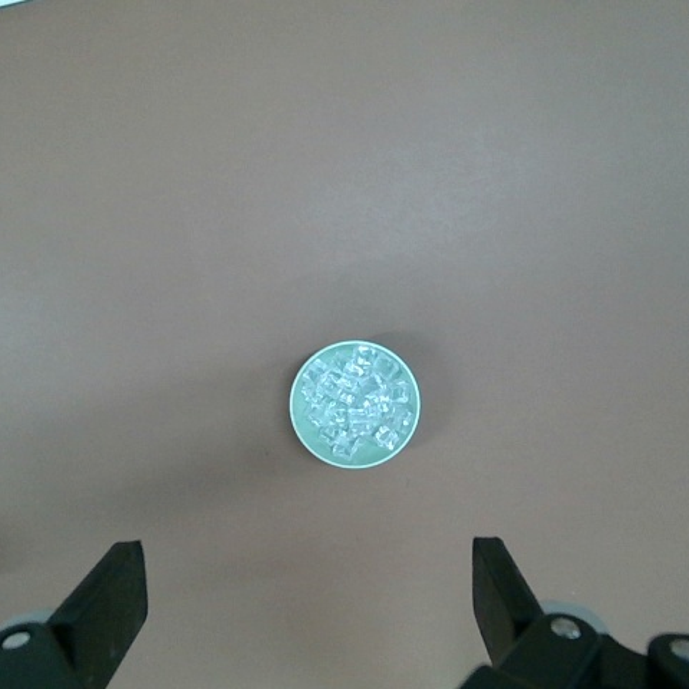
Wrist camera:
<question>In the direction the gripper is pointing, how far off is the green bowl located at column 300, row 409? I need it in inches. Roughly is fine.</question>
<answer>I'd say 16 inches.</answer>
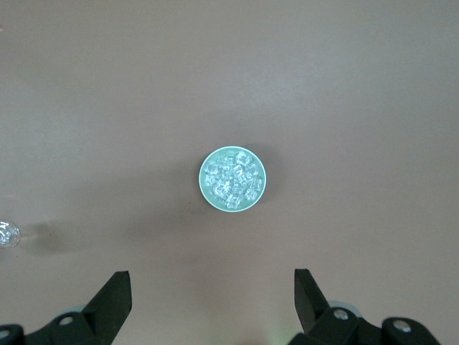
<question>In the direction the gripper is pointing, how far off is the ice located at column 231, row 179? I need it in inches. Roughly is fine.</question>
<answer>I'd say 16 inches.</answer>
